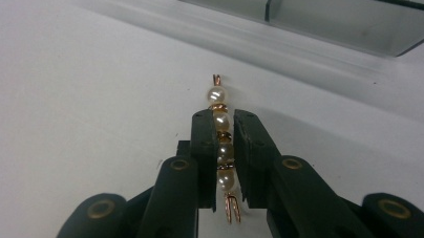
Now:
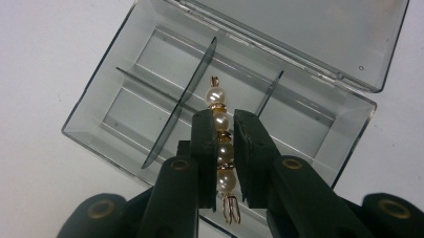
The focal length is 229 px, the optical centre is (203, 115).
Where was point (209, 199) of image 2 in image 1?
on the gripper
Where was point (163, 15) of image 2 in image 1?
out of view
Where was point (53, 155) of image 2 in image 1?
[54, 27]
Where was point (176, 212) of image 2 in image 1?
on the gripper
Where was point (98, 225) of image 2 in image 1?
on the gripper
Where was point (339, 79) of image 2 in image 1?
out of view
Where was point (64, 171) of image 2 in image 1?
[67, 41]
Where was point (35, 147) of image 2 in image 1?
[34, 22]
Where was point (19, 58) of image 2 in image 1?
out of view
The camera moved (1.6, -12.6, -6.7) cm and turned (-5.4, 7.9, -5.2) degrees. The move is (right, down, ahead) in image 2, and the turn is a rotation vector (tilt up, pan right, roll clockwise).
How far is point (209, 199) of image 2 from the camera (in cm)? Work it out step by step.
In image 1: it moves with the camera, so can't triangulate
Estimated depth ≈ 7.8 cm
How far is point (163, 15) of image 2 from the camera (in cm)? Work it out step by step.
In image 1: out of view, so can't triangulate
Estimated depth ≈ 19.4 cm
